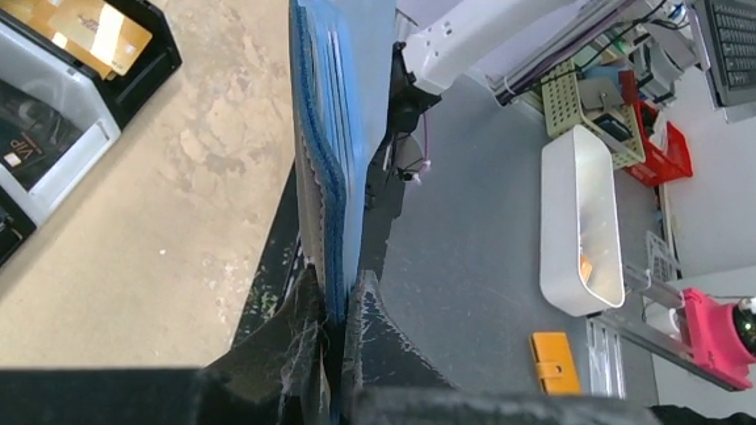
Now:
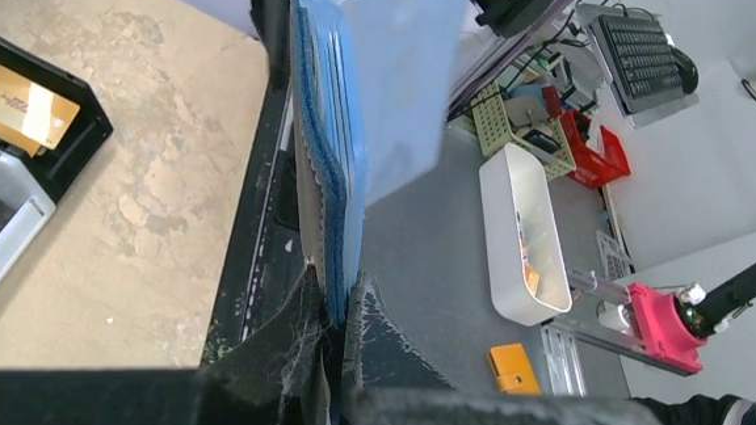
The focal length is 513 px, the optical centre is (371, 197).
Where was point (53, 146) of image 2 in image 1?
[123, 72]
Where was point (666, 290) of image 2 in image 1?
[722, 300]
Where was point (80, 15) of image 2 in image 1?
out of view
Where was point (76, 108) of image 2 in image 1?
[149, 36]
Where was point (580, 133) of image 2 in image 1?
[645, 126]
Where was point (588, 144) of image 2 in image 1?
[651, 140]
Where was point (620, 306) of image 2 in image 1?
[671, 309]
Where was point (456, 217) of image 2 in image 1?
[512, 195]
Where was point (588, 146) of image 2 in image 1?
[651, 141]
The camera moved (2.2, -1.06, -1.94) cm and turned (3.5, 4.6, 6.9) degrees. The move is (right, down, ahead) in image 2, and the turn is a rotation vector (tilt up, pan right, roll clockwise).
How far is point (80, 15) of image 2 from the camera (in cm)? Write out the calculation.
Same point in image 1: out of view, so can't triangulate
Depth ≈ 68.3 cm
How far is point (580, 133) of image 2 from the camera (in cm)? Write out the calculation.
Same point in image 1: (645, 126)
Lens distortion: small
With the camera's turn undone = (645, 126) rotated by (-3.5, -4.6, -6.9) degrees = (584, 131)
Shift in x = 584 - 580 = 4 px, too small to triangulate
Depth ≈ 308.7 cm
